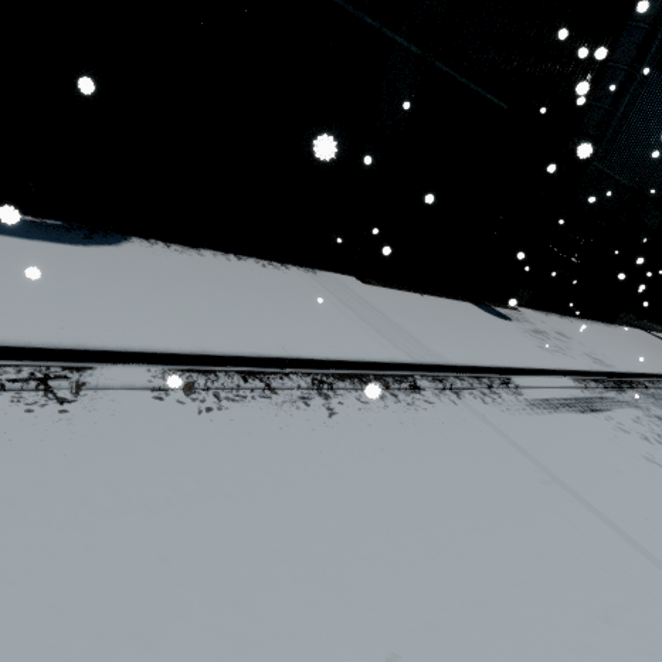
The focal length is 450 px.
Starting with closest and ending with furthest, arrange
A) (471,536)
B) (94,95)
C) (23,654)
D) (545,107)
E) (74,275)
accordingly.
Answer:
(23,654) → (471,536) → (74,275) → (94,95) → (545,107)

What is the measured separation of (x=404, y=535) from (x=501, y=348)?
275 inches

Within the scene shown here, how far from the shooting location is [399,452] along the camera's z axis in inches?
205

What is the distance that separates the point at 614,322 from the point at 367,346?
58.3 ft

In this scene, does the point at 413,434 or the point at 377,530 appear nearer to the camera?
the point at 377,530

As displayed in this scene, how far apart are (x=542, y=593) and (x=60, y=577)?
151 inches

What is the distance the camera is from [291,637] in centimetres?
280

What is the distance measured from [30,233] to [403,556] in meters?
7.04

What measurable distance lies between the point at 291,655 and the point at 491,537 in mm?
2452

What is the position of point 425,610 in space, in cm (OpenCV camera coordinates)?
(73, 216, 329)

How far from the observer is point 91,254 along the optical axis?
7.19 meters

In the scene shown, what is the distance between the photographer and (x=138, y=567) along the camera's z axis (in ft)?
9.64

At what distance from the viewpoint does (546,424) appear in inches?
296

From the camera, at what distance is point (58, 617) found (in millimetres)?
2525

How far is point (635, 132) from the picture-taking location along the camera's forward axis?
49.0 feet

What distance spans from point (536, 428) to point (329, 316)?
3.97 metres

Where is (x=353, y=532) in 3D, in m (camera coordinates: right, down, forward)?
(0.20, 1.77, 3.82)

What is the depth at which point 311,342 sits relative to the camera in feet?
22.2

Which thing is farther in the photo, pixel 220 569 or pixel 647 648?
pixel 647 648

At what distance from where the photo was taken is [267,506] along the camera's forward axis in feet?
12.5

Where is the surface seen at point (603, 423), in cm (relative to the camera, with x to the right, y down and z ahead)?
(531, 182, 849)

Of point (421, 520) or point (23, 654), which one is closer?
point (23, 654)

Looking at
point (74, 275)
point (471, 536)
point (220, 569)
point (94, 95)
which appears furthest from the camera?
point (94, 95)
